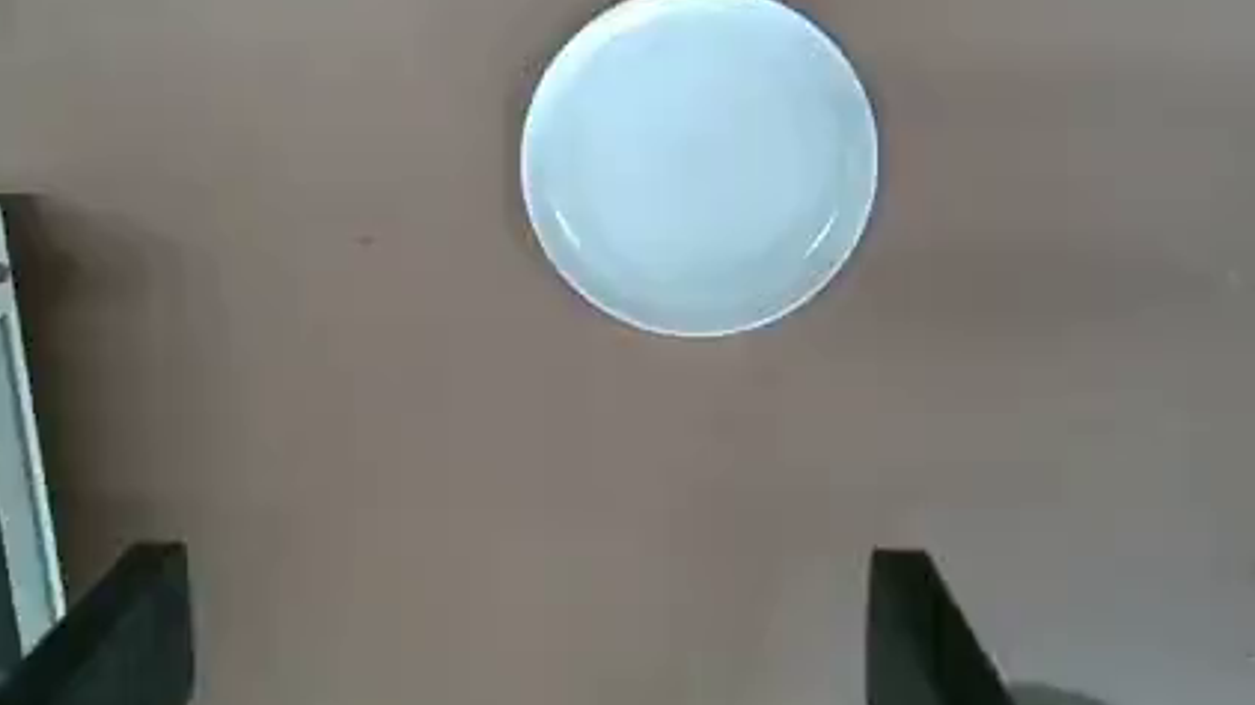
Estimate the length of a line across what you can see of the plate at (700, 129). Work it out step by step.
Actual span ≈ 18.3 cm
Edges: (521, 160), (875, 160)
Span in pixels = 875 - 521 = 354 px
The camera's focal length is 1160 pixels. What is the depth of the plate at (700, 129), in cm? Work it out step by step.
Depth = focal length · actual span / span in pixels = 1160 · 18.3 / 354 = 60.0 cm
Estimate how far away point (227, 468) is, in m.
0.659
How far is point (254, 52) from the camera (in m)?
0.613
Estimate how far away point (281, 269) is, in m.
0.636
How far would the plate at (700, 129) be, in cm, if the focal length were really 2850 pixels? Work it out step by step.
Depth = focal length · actual span / span in pixels = 2850 · 18.3 / 354 = 147.3 cm
